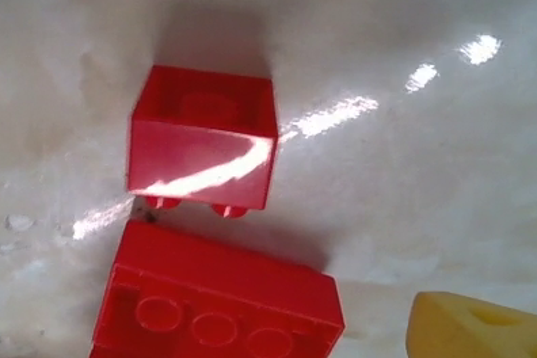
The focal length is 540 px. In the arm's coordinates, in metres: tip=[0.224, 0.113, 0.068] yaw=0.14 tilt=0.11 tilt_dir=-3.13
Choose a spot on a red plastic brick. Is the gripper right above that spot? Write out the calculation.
Red plastic brick: at (205, 128)
Going straight down, the gripper lands at: (208, 217)
Offset right in the picture ≈ -0.001 m
Offset up in the picture ≈ 0.022 m
Picture right, in the arm's axes = (cos(yaw), sin(yaw)) = (cos(0.14), sin(0.14)) = (0.990, 0.140)
Picture up, in the arm's axes = (-sin(yaw), cos(yaw)) = (-0.140, 0.990)
Move = offset right × picture right + offset up × picture up = -0.001 × (0.990, 0.140) + 0.022 × (-0.140, 0.990) = (-0.004, 0.022) m
Target = tip + move = (0.224, 0.113) + (-0.004, 0.022) = (0.220, 0.135) m
Distance to move = √((-0.004)² + 0.022²) = 0.022 m
Lined up (within 0.02 m)? 0.022 ≥ 0.02, so no
